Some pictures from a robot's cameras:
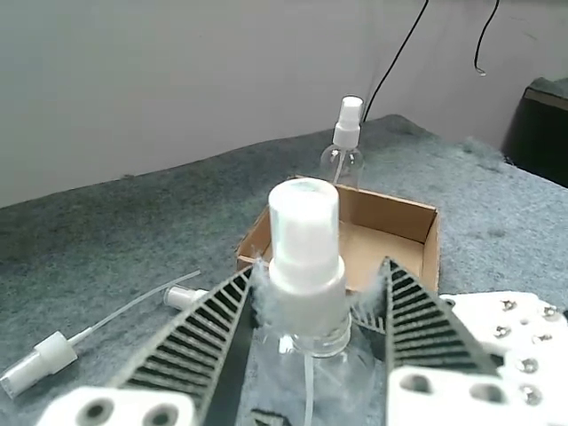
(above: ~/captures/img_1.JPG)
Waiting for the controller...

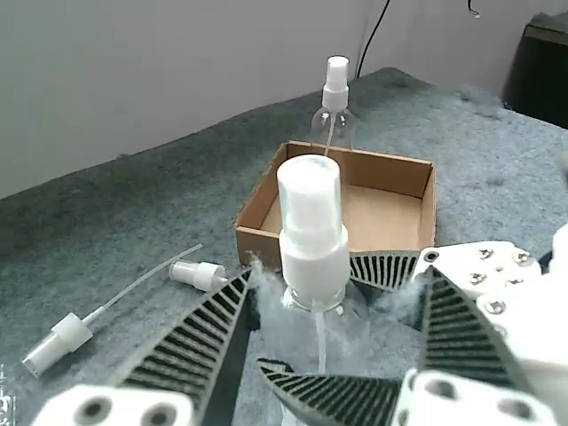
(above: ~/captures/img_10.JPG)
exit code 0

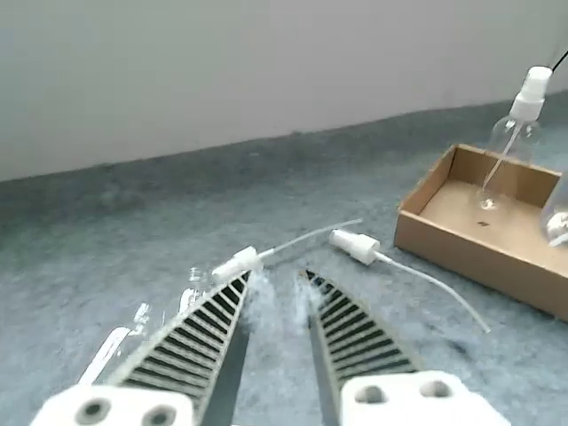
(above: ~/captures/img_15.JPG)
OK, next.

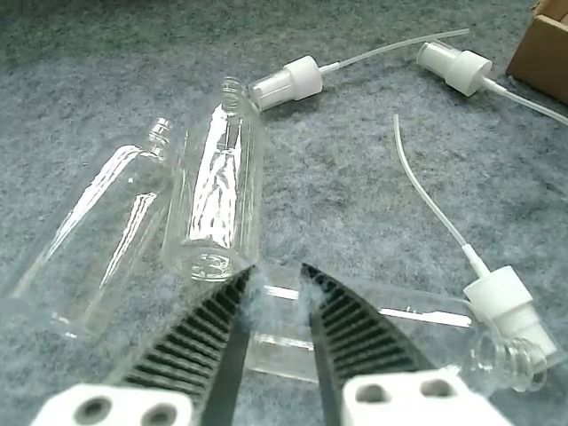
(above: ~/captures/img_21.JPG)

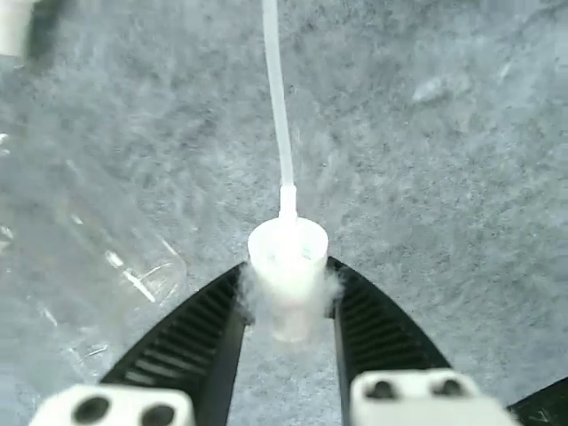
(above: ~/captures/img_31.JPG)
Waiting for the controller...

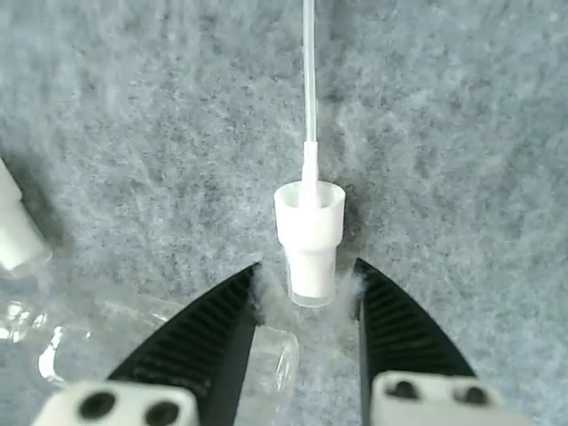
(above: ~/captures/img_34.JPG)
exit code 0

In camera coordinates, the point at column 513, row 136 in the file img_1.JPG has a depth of 115.2 cm.
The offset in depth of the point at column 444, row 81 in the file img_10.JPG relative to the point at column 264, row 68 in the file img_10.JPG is 35.3 cm.
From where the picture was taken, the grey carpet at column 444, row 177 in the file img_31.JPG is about 16.9 cm away.
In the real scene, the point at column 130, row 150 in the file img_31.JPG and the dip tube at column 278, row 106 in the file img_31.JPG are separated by 6.4 cm, point to point.
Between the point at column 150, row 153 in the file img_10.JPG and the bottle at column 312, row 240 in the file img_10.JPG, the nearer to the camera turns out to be the bottle at column 312, row 240 in the file img_10.JPG.
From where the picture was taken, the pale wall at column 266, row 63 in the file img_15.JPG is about 48.3 cm away.
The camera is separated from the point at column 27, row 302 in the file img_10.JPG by 35.0 cm.
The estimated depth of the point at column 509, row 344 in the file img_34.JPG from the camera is 16.4 cm.
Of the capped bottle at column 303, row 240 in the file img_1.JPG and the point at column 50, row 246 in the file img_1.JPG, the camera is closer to the capped bottle at column 303, row 240 in the file img_1.JPG.
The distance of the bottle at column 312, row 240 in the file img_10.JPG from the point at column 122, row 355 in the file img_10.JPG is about 25.3 cm.
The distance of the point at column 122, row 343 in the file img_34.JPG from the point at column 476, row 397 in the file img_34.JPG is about 15.0 cm.
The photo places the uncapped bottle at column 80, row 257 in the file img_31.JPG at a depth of 19.5 cm.
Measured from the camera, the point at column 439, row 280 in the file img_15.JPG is 33.8 cm away.
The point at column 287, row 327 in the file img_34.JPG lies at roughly 16.8 cm from the camera.
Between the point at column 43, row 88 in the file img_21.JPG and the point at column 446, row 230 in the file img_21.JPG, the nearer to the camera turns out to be the point at column 446, row 230 in the file img_21.JPG.
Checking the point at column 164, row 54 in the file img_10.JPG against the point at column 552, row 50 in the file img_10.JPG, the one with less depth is the point at column 164, row 54 in the file img_10.JPG.
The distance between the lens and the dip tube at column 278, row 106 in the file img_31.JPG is 15.3 cm.
